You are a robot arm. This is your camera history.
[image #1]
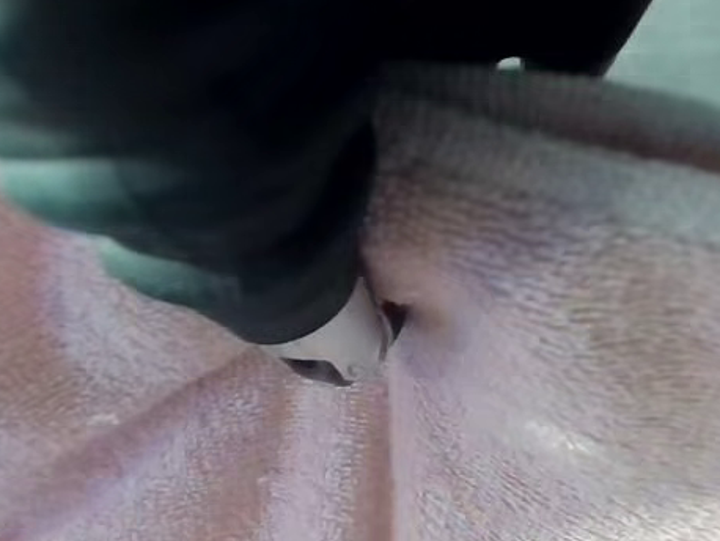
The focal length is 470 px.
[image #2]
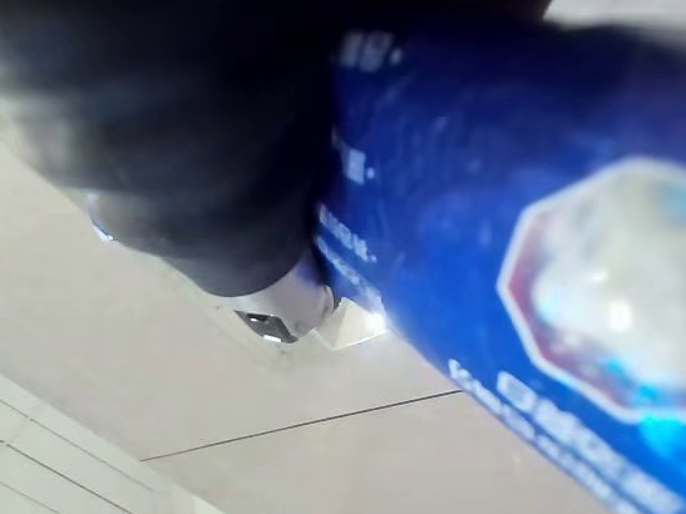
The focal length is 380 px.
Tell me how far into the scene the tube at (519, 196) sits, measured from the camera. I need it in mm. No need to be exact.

54

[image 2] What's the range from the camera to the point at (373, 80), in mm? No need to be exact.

64

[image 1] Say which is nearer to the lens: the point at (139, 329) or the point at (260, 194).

point at (260, 194)

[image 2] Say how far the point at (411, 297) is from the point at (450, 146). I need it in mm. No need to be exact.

30

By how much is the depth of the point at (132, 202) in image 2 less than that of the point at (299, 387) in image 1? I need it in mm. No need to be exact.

36

